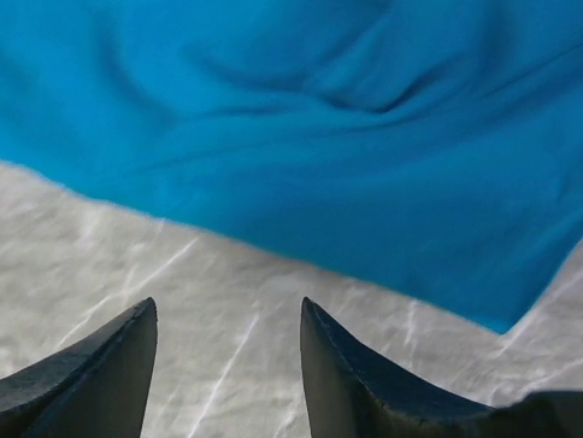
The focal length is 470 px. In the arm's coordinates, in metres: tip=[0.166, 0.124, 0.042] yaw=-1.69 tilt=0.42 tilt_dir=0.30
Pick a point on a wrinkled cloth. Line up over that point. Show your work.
Wrinkled cloth: pixel (404, 129)
Spot straight below the gripper: (247, 260)
Gap right in the picture ~ 0.050 m
Gap up in the picture ~ 0.051 m
Picture right, in the arm's axes = (cos(yaw), sin(yaw)) = (cos(-1.69), sin(-1.69)) = (-0.119, -0.993)
Picture up, in the arm's axes = (-sin(yaw), cos(yaw)) = (0.993, -0.119)
Move = gap right * picture right + gap up * picture up = 0.050 * (-0.119, -0.993) + 0.051 * (0.993, -0.119) = (0.045, -0.056) m
New position = tip + move = (0.166, 0.124) + (0.045, -0.056) = (0.211, 0.068) m
Distance to move = sqrt(0.045**2 + (-0.056)**2) = 0.072 m
Lined up to begin with (within 0.02 m)? 0.072 >= 0.02, so no
